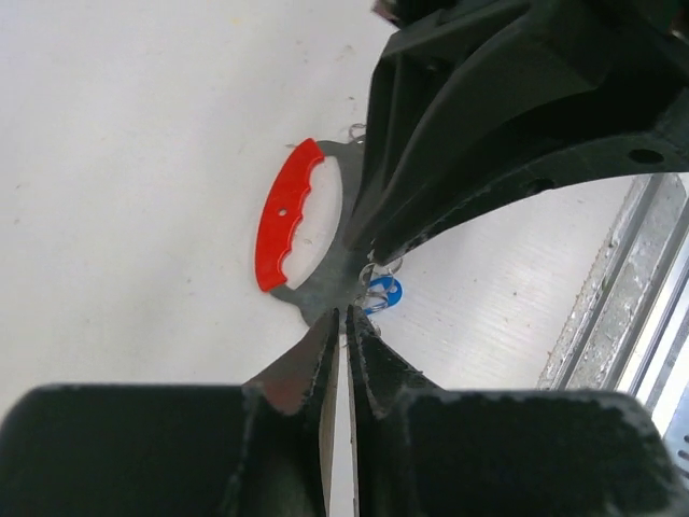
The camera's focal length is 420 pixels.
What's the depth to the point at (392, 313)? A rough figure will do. 30 centimeters.
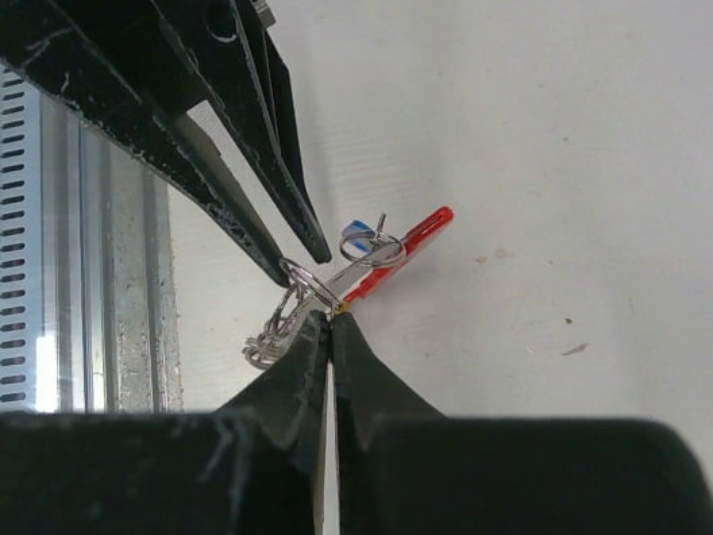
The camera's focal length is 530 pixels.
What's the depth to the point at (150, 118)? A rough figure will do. 14 centimeters.
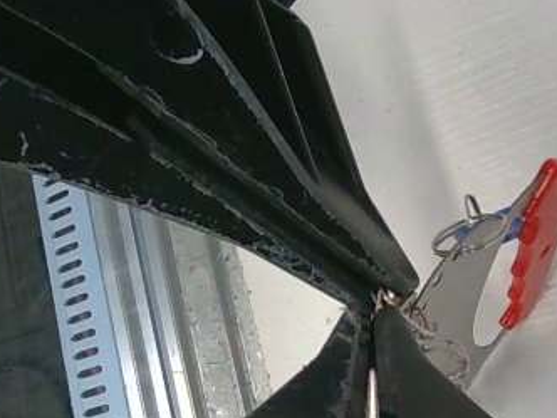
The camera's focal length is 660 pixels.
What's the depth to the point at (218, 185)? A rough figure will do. 14 centimeters.
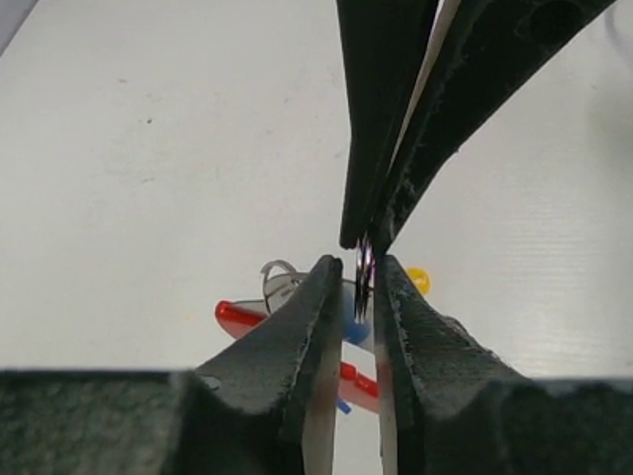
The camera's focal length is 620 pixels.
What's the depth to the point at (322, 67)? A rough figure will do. 57 centimeters.
